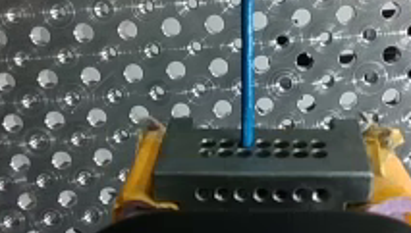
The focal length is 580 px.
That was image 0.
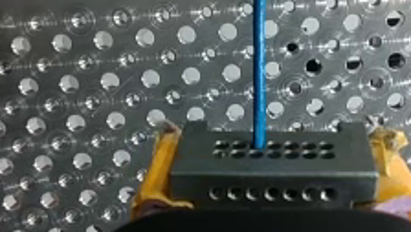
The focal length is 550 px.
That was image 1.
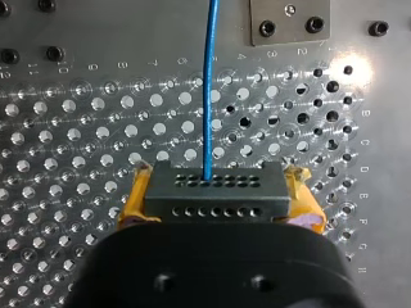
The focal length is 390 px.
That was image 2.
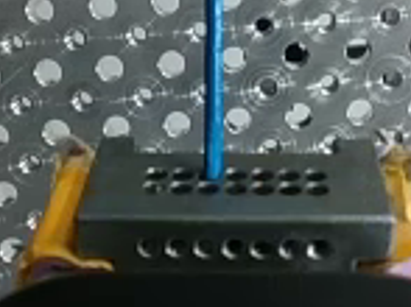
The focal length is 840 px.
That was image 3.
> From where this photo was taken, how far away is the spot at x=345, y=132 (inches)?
By my estimate, the spot at x=345, y=132 is 10.9 inches from the camera.
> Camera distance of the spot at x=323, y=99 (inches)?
The spot at x=323, y=99 is at a depth of 10.8 inches.
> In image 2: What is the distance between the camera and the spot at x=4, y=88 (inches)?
Seen from the camera, the spot at x=4, y=88 lies at a depth of 10.7 inches.
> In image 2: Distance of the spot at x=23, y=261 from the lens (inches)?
The photo places the spot at x=23, y=261 at a depth of 11.9 inches.
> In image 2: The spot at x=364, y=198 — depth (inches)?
The spot at x=364, y=198 has a depth from the camera of 11.1 inches.
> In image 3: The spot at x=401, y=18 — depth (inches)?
The spot at x=401, y=18 sits 10.5 inches from the camera.
